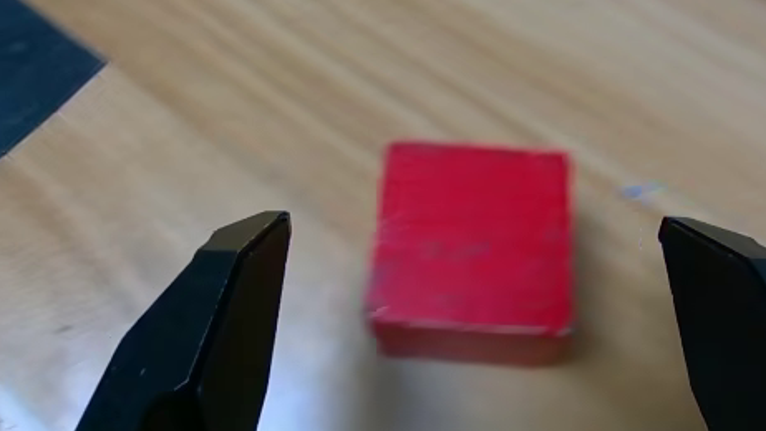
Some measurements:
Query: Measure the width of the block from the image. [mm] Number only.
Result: 38
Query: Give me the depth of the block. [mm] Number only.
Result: 128
